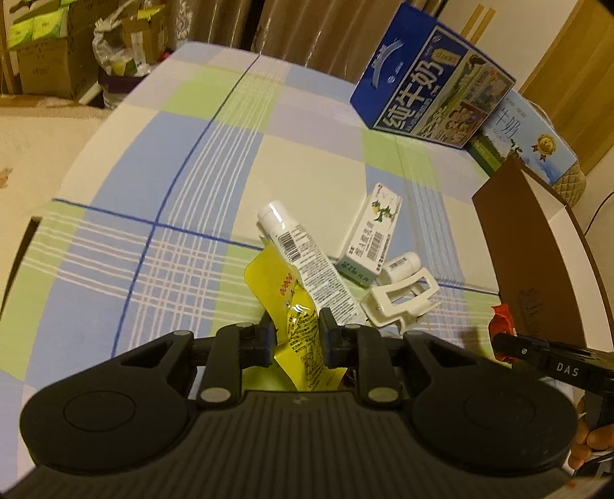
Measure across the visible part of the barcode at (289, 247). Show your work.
True span ≈ 2.5 cm
Edge pixels: (282, 234), (296, 260)
Span in the image = √((296 − 282)² + (260 − 234)²) = 30 px
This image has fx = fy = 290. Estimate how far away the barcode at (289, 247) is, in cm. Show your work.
Distance = focal length × true span ÷ span in the image = 290 × 2.5 ÷ 30 = 24.2 cm
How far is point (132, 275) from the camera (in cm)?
20.7
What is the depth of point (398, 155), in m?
0.440
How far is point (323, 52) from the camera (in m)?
1.202
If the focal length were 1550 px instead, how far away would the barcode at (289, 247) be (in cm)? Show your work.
Distance = focal length × true span ÷ span in the image = 1550 × 2.5 ÷ 30 = 129.2 cm
